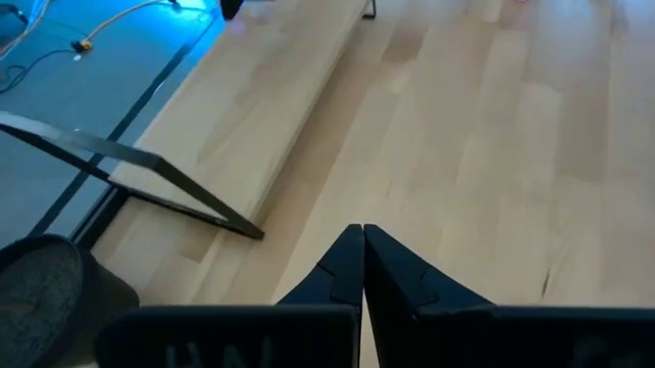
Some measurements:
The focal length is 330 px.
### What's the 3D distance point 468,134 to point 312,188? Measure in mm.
Roughly 198 millimeters.

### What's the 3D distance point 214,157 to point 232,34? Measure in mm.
Roughly 224 millimeters.

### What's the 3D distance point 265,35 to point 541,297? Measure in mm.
Roughly 466 millimeters.

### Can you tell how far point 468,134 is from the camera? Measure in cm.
Roughly 39.7 centimeters.

